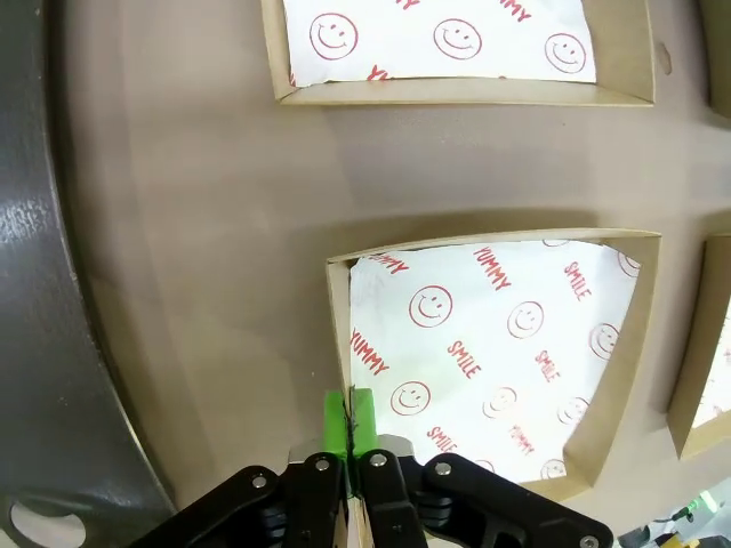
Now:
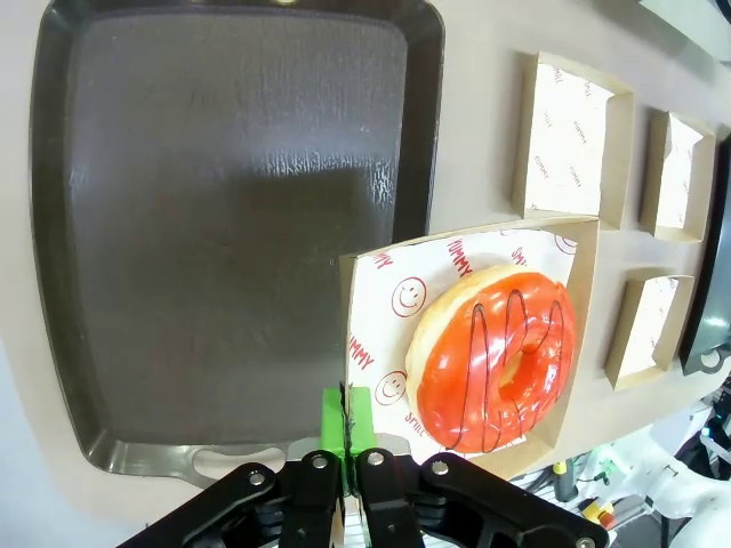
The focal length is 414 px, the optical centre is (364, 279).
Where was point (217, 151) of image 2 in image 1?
out of view
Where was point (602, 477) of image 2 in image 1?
[685, 514]
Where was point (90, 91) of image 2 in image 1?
out of view
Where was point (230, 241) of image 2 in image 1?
out of view
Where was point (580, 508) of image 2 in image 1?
[658, 543]
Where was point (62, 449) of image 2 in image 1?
out of view
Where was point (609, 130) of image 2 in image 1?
out of view
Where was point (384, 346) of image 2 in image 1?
moved
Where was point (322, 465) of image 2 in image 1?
on the gripper
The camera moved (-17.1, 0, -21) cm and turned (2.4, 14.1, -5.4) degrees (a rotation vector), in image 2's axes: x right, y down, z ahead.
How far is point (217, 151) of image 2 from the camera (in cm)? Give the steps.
Same point in image 1: out of view, so can't triangulate
Depth by eye ≈ 26.3 cm
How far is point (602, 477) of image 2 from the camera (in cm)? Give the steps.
Same point in image 1: (685, 514)
Lens distortion: too large to triangulate
Depth by eye ≈ 75.2 cm
